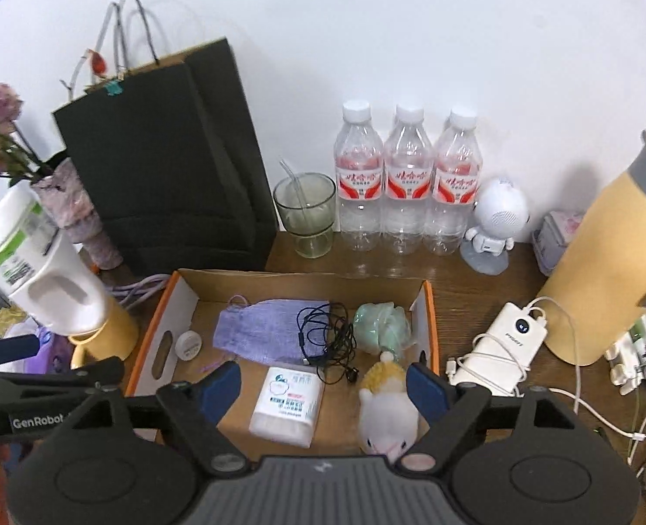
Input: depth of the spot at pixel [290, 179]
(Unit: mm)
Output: 462 mm
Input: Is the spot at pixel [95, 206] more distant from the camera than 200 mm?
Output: yes
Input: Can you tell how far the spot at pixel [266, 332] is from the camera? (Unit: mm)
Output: 393 mm
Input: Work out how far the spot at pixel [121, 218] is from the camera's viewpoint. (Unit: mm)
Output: 420 mm
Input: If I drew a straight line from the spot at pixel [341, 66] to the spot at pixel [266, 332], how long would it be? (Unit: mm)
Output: 337 mm
